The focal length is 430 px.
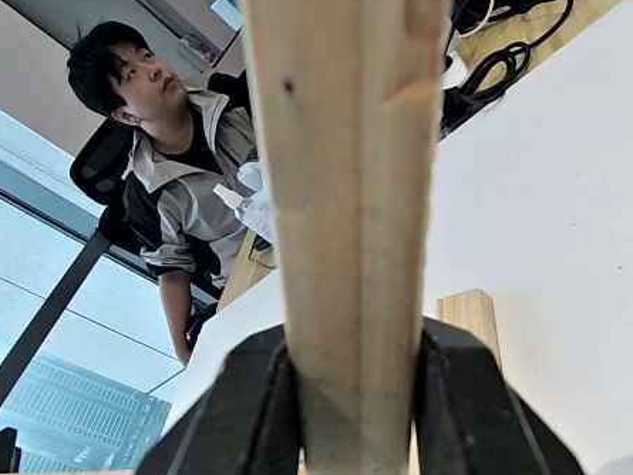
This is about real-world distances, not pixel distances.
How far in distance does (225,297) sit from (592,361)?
685mm

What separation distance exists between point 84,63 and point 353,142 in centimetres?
115.2

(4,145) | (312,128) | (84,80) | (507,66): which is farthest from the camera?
(4,145)

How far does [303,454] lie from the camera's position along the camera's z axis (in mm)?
83

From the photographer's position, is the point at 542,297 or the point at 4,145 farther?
the point at 4,145

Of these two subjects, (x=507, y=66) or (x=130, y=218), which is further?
(x=130, y=218)

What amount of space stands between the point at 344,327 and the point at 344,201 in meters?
0.02

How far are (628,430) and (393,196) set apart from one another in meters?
0.20

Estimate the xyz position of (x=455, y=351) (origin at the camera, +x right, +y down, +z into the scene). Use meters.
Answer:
(0.024, 0.020, 0.071)

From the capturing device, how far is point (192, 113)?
1.14 meters

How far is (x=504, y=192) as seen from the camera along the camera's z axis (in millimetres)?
350

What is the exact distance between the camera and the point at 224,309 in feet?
2.51

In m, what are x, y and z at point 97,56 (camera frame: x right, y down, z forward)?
(-0.462, -0.379, 1.043)

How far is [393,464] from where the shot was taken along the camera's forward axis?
0.08m

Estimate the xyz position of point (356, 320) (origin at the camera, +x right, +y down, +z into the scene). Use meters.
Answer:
(0.007, 0.014, 0.070)

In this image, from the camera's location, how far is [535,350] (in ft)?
0.79

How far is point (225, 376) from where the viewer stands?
70 mm

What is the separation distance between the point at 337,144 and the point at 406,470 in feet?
0.22

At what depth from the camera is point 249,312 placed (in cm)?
65.7

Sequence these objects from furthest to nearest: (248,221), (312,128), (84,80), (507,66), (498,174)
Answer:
(84,80) → (248,221) → (507,66) → (498,174) → (312,128)

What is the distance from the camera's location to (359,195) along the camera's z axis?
2.59 inches

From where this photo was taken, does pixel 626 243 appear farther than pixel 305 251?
Yes

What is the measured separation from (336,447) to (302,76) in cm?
6.6
